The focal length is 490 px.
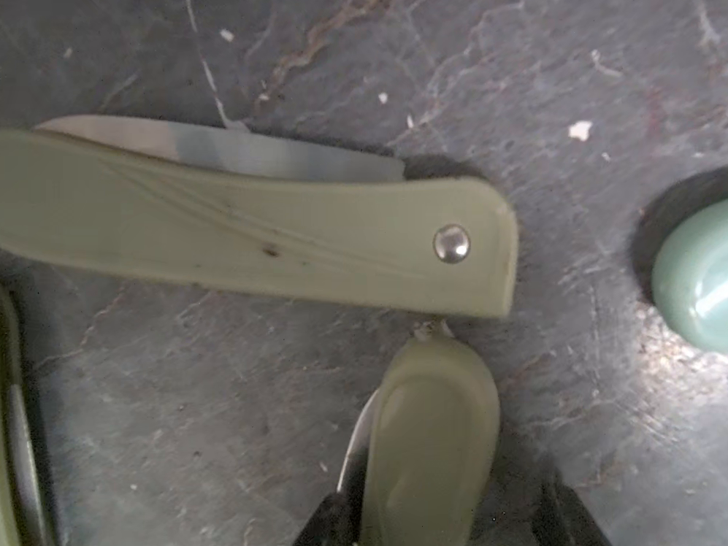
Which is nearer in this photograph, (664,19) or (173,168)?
(664,19)

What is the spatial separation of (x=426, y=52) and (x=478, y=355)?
2.03 inches

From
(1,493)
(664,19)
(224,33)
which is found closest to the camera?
(664,19)

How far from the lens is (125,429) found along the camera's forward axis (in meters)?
0.118

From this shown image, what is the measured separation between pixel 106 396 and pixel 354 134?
7.7 cm

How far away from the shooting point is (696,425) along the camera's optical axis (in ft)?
0.270

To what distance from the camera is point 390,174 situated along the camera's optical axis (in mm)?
86

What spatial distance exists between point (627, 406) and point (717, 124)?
49 mm

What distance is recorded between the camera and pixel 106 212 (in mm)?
96

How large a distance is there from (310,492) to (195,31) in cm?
8.7

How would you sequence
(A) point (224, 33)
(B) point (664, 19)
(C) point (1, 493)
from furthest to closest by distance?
(C) point (1, 493), (A) point (224, 33), (B) point (664, 19)

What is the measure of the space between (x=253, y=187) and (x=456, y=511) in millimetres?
64

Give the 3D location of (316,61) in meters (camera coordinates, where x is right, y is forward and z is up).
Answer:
(-0.007, 0.086, 0.034)

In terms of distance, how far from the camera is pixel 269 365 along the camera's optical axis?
104mm

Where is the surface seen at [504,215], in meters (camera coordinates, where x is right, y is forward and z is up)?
(0.023, 0.076, 0.009)

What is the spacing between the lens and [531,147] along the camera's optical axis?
79 mm

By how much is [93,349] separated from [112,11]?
63 mm

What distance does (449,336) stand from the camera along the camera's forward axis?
0.090 metres

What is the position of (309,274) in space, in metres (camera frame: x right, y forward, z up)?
(-0.008, 0.088, 0.000)

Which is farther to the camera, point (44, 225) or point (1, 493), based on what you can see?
point (1, 493)

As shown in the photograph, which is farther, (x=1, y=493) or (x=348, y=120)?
(x=1, y=493)

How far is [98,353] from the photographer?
0.115 meters

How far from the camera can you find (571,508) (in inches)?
3.24
